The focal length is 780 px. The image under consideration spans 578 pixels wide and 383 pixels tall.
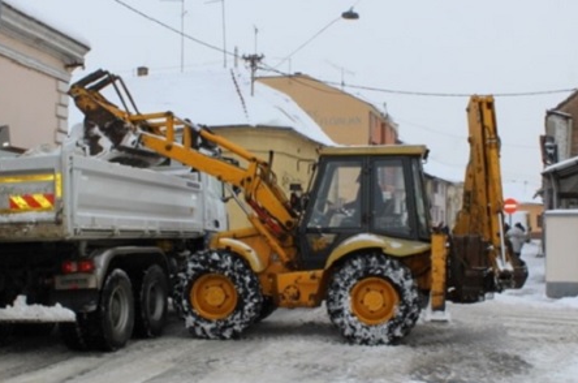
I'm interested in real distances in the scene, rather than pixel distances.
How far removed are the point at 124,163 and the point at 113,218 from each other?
2.59 meters

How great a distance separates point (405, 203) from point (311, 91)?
3447cm

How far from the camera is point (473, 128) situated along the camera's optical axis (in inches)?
387

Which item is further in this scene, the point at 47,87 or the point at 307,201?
the point at 47,87

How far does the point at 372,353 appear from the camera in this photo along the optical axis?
28.1 ft

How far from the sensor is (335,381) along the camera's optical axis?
7159mm

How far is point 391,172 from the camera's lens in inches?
381

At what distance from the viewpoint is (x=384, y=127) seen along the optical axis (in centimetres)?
5024

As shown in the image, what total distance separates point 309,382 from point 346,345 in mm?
2058

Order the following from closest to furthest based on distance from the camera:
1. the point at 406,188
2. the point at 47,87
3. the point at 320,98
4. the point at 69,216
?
the point at 69,216
the point at 406,188
the point at 47,87
the point at 320,98

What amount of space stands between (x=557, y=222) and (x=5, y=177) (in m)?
10.8

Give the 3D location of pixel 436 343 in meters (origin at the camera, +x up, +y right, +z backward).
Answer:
(-1.83, 1.78, -9.44)

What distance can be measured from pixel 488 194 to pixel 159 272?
4.27 m

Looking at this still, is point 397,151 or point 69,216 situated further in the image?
point 397,151

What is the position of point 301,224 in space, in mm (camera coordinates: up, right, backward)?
(-419, 155, -9838)

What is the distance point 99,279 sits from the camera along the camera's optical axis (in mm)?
8124

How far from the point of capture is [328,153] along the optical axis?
389 inches

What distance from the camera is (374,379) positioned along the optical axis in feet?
23.7

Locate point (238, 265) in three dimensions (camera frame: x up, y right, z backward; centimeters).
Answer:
(-90, -62, -957)

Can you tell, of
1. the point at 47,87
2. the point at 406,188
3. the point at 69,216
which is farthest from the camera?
the point at 47,87

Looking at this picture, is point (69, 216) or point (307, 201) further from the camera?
point (307, 201)

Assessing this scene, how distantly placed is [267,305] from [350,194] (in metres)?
1.92

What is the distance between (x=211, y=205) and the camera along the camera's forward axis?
1271 cm
